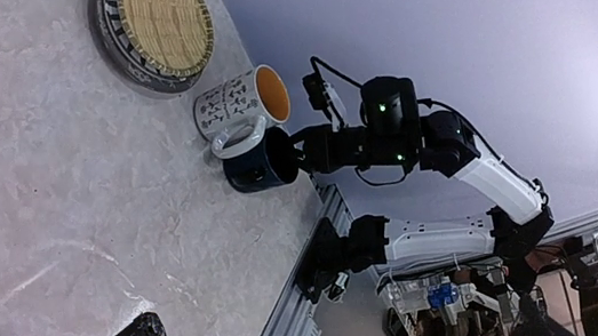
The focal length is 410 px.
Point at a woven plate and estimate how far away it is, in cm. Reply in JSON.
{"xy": [162, 9], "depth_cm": 52.3}
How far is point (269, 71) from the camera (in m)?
0.571
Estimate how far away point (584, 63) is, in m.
0.691
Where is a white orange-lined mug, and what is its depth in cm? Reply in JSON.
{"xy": [233, 112], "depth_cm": 54.2}
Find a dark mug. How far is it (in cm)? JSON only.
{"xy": [269, 166], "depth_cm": 56.2}
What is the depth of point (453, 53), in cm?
75.3
